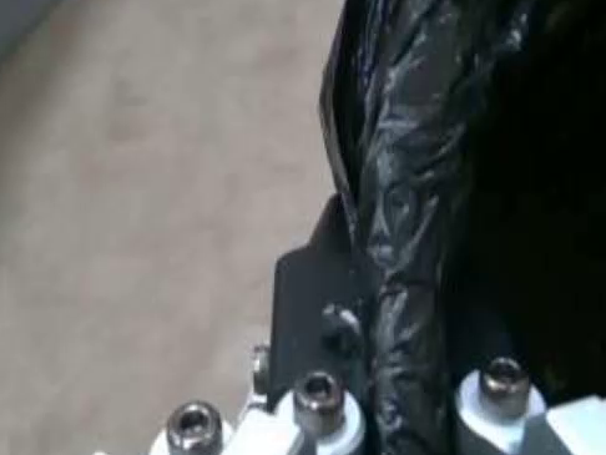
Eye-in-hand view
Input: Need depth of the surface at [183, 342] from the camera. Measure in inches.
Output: I'd estimate 20.3 inches.
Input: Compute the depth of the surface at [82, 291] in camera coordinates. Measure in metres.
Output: Roughly 0.552 metres from the viewpoint.
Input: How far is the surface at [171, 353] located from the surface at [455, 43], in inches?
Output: Around 17.2 inches, point to point.
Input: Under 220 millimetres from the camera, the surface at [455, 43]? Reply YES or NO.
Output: YES
